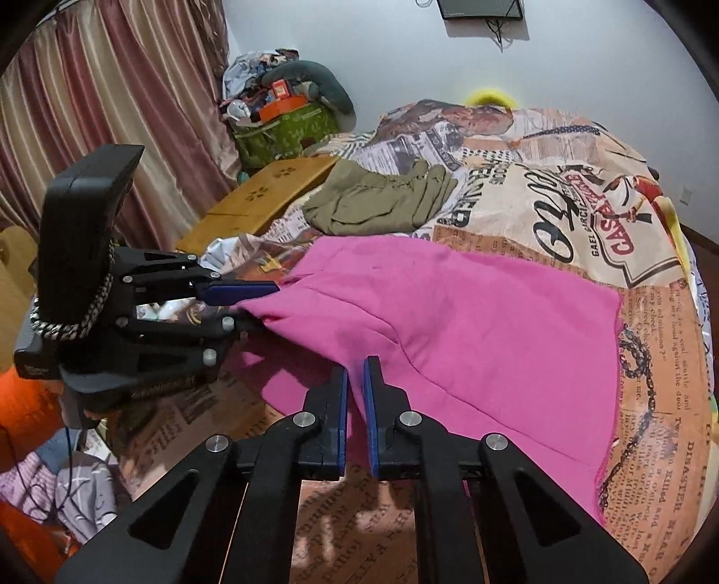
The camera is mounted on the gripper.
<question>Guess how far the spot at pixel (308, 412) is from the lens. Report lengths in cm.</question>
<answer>8 centimeters</answer>
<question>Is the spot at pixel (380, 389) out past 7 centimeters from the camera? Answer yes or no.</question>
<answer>yes</answer>
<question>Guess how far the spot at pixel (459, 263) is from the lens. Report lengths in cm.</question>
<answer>23 centimeters</answer>
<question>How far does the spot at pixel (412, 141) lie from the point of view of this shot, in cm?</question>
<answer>61 centimeters</answer>
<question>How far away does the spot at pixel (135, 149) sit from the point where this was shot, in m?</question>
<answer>0.10 meters</answer>
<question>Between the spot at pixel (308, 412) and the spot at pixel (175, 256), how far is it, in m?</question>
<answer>0.16 meters</answer>
